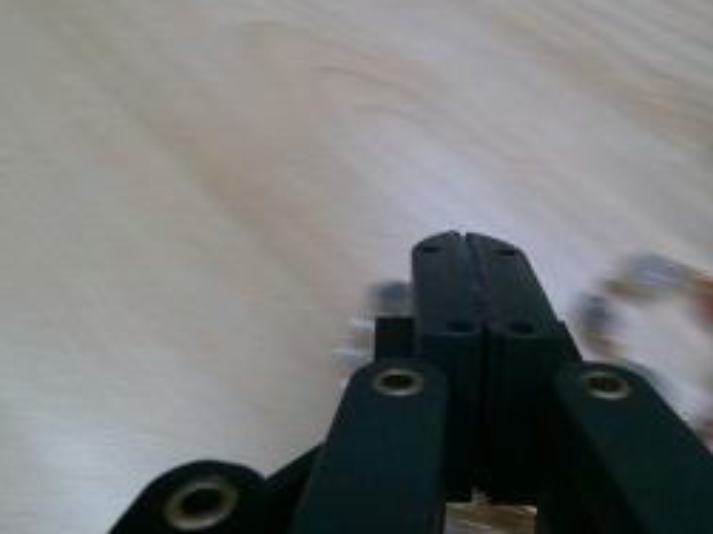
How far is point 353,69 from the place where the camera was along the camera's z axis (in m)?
0.172

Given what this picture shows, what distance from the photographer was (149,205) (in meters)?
0.153

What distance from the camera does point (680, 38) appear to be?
16.6 cm

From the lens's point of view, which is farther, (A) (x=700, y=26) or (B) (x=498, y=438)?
(A) (x=700, y=26)

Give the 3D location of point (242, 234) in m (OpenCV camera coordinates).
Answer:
(-0.026, -0.008, 0.146)

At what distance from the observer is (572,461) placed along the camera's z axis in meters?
0.064

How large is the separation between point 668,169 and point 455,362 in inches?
3.84

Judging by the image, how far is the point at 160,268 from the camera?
14.3 cm

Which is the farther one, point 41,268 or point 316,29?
point 316,29

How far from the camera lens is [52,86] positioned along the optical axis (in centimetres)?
18.1

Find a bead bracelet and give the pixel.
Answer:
(677,336)

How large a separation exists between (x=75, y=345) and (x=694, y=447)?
12.0 cm

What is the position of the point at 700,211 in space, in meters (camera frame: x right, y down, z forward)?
(0.079, -0.013, 0.136)

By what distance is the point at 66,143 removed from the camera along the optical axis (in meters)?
0.168

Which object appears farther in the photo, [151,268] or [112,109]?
[112,109]

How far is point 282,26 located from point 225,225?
72mm

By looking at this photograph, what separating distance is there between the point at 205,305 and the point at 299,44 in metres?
0.086

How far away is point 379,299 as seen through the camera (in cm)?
13.2
